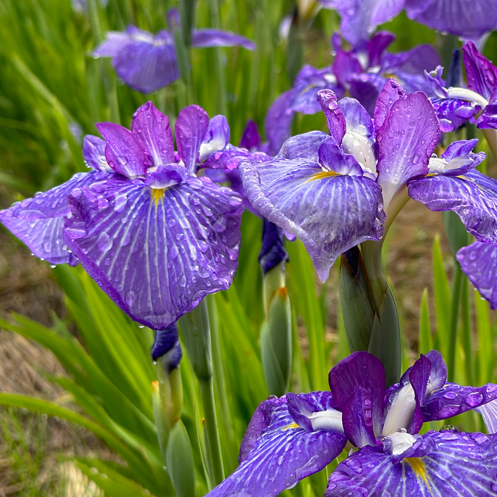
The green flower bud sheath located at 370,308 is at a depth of 42.3 centimeters.
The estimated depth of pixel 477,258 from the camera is 54.3 centimeters.
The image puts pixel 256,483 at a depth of 39.5 centimeters.
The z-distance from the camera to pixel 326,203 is 39.4 centimeters.
